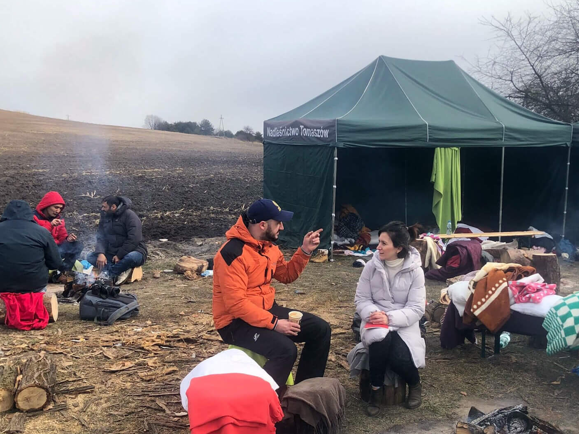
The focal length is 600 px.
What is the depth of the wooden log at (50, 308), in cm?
725.8
